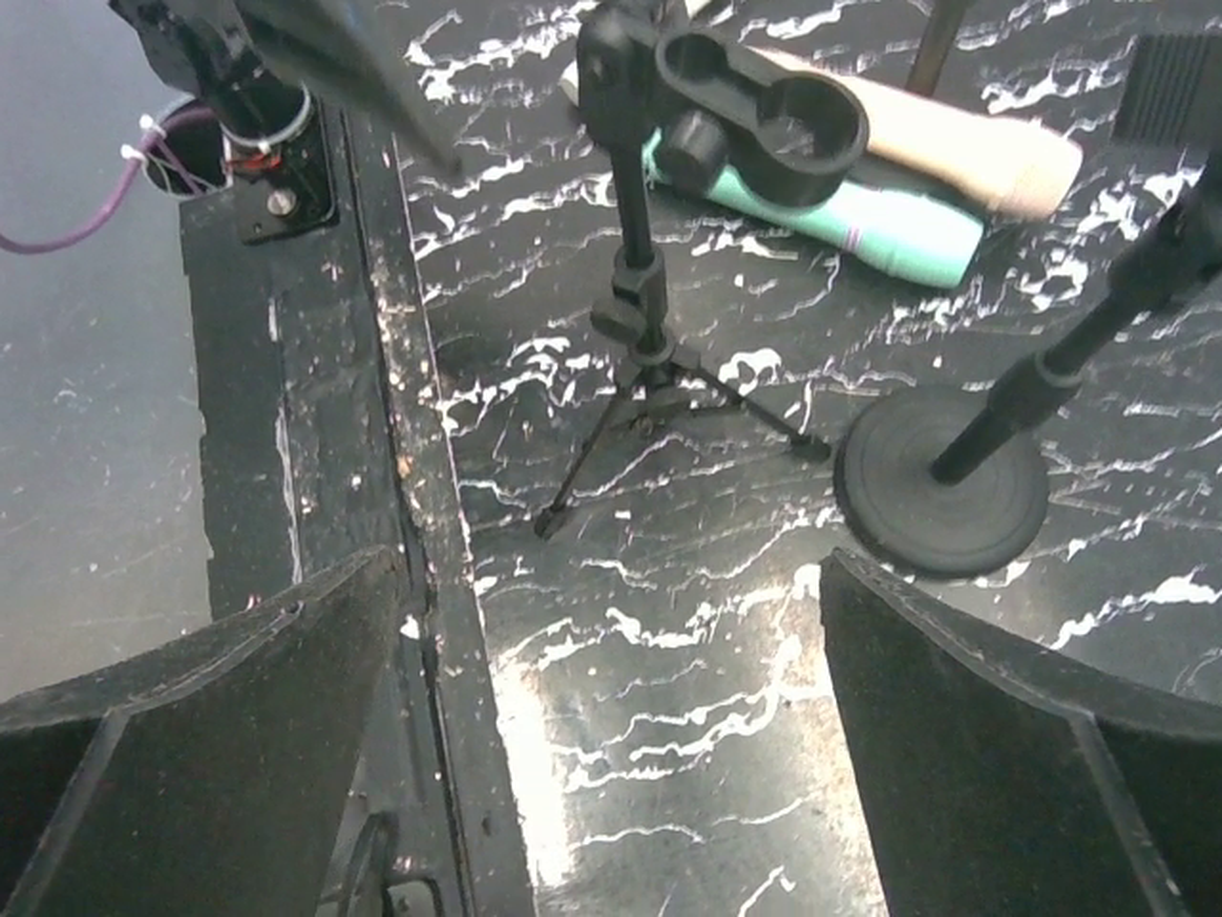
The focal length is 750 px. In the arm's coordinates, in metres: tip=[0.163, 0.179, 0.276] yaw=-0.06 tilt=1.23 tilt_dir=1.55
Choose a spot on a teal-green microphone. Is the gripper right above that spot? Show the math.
Teal-green microphone: pixel (913, 237)
Spot straight below the gripper: (654, 678)
Offset right in the picture ≈ 0.150 m
Offset up in the picture ≈ 0.232 m
Picture right, in the arm's axes = (cos(yaw), sin(yaw)) = (cos(-0.06), sin(-0.06)) = (0.998, -0.060)
Picture up, in the arm's axes = (-sin(yaw), cos(yaw)) = (0.060, 0.998)
Move = offset right × picture right + offset up × picture up = 0.150 × (0.998, -0.060) + 0.232 × (0.060, 0.998) = (0.164, 0.223) m
New position = tip + move = (0.163, 0.179) + (0.164, 0.223) = (0.327, 0.402) m
Distance to move = √(0.164² + 0.223²) = 0.277 m
Lined up (within 0.02 m)? 0.277 ≥ 0.02, so no
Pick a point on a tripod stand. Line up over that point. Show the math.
Tripod stand: pixel (634, 85)
Spot straight below the gripper: (654, 678)
Offset right in the picture ≈ 0.007 m, after correcting for the viewing angle (in raw pixels, the point is left of the landing spot)
Offset up in the picture ≈ 0.124 m
Picture right, in the arm's axes = (cos(yaw), sin(yaw)) = (cos(-0.06), sin(-0.06)) = (0.998, -0.060)
Picture up, in the arm's axes = (-sin(yaw), cos(yaw)) = (0.060, 0.998)
Move = offset right × picture right + offset up × picture up = 0.007 × (0.998, -0.060) + 0.124 × (0.060, 0.998) = (0.014, 0.123) m
New position = tip + move = (0.163, 0.179) + (0.014, 0.123) = (0.177, 0.302) m
Distance to move = √(0.014² + 0.123²) = 0.124 m
Lined up before moving (within 0.02 m)? 0.124 ≥ 0.02, so no
